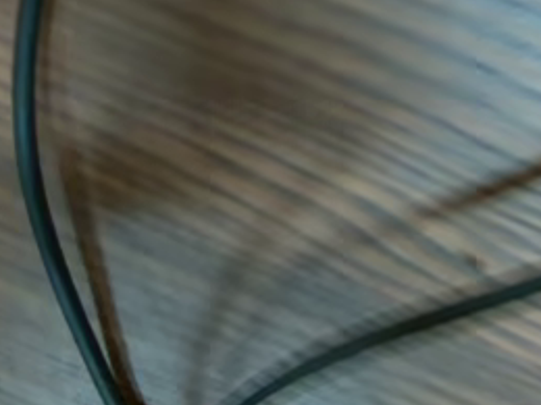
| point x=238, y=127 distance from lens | 5.0 in |
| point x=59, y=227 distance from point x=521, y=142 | 3.5 in |
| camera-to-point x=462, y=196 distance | 5.0 in |
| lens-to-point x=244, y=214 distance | 5.1 in |
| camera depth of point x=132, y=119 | 5.0 in |
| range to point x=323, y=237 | 5.1 in |
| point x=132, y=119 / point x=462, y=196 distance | 2.5 in |
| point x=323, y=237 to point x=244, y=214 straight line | 0.6 in |
